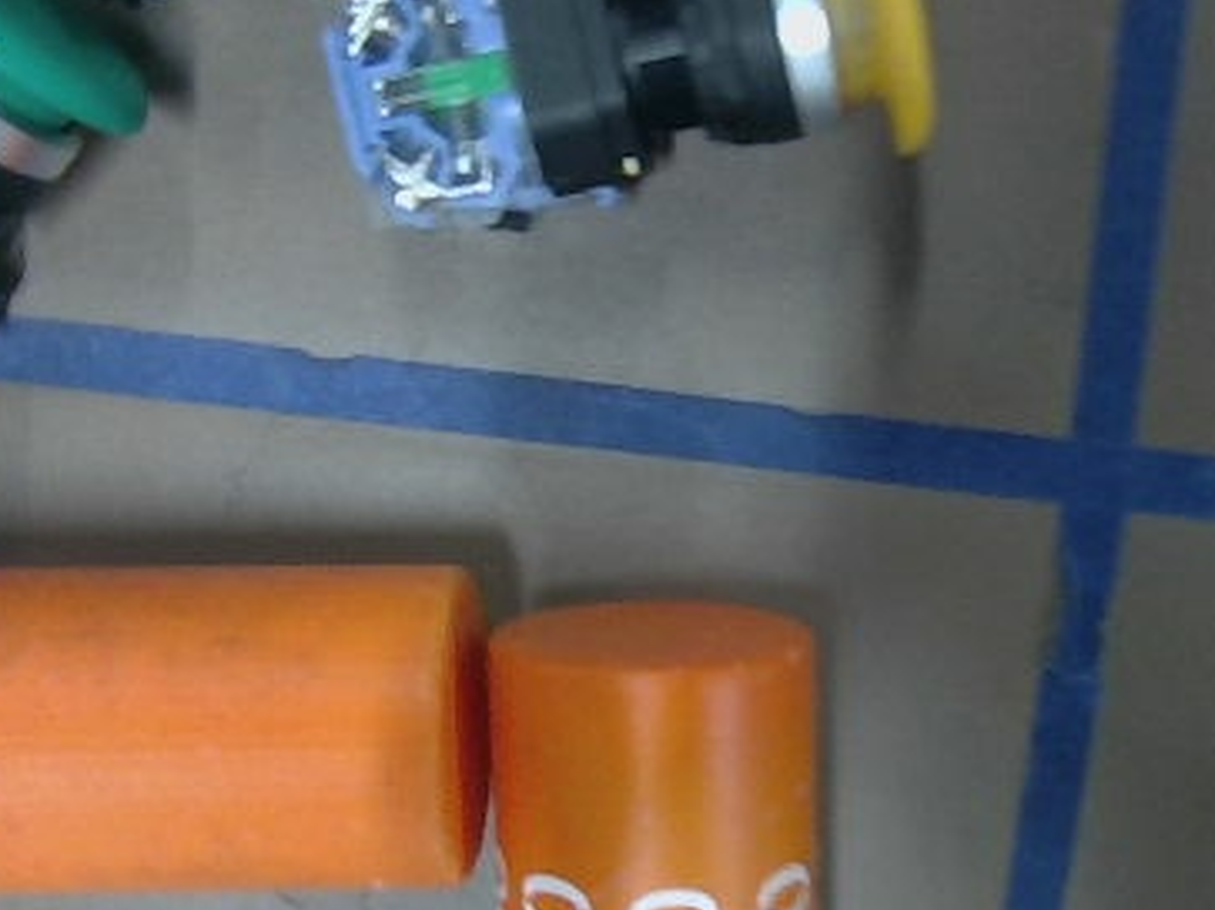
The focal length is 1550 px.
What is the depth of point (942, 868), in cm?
25.6
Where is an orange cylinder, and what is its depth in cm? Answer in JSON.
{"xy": [25, 727], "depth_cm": 20.4}
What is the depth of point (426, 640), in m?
0.21
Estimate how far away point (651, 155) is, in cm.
21.4
